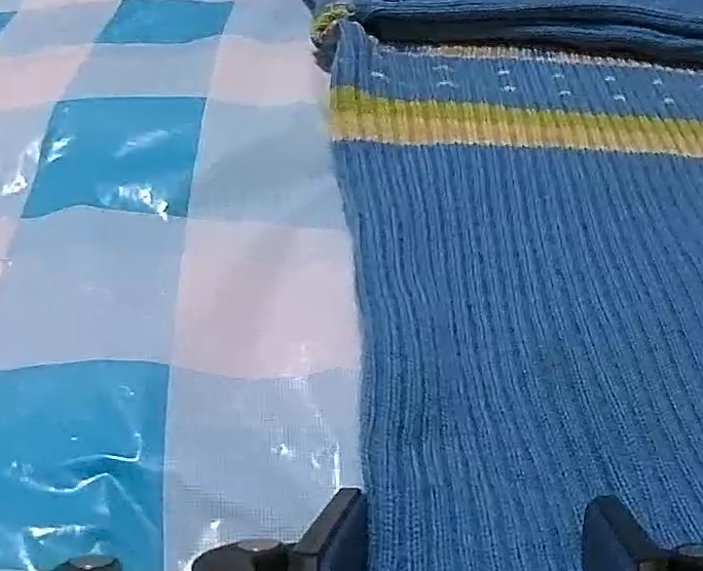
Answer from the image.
Point <298, 483> is how far from the blue ribbed knit sweater at <678, 278>? (in cm)
12.1 centimeters
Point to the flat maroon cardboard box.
I can't see the flat maroon cardboard box here.
How far into the scene is point <428, 213>, counting from the camera? (in cm)
22.2 centimeters
Is point <447, 302> more in the foreground than point <89, 144>? True or false?
true
